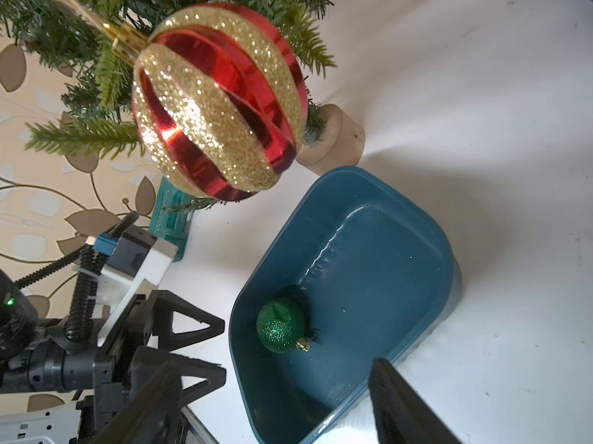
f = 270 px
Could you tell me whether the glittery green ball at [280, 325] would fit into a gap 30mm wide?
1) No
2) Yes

1)

